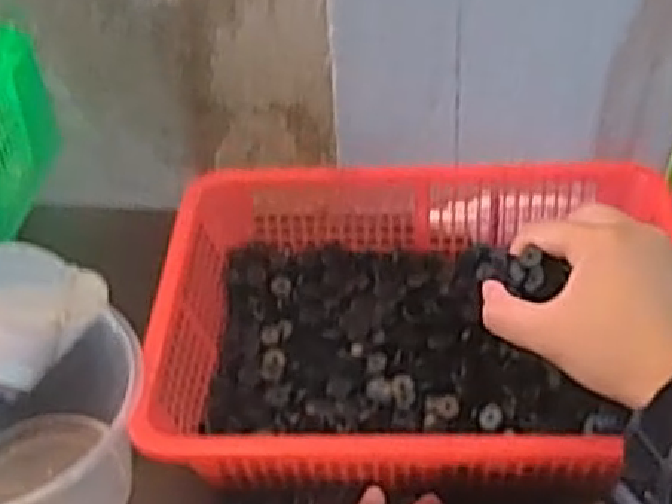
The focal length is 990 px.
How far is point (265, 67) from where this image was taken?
771mm

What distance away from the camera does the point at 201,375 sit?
56.4 cm

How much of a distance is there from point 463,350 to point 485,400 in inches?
1.67

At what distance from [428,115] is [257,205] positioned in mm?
129

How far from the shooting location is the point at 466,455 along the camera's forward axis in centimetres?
50.3

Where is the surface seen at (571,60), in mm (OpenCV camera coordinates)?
(147, -119, 613)

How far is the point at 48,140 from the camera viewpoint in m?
0.757

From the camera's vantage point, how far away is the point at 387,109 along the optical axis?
65.7 centimetres

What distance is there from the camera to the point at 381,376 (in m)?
0.557

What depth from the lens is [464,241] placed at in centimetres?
63.9

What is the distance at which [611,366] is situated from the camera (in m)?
0.444

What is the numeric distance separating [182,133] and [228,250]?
0.703ft

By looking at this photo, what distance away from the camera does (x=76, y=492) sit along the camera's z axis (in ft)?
1.718

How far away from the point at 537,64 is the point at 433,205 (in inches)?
4.33

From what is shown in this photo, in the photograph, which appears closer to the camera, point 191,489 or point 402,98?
point 191,489

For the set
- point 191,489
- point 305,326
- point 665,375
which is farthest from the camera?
point 305,326

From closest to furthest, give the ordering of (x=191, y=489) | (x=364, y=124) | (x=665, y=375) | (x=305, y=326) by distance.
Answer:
(x=665, y=375) → (x=191, y=489) → (x=305, y=326) → (x=364, y=124)

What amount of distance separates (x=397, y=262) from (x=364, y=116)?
10.6 centimetres

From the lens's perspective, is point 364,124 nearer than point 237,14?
Yes

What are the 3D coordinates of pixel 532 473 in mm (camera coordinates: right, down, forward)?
(99, 112, 498)

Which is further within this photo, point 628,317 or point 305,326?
point 305,326

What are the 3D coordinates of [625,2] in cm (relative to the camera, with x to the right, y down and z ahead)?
(17.0, -14.7, 58.0)

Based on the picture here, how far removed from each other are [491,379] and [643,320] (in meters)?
0.122
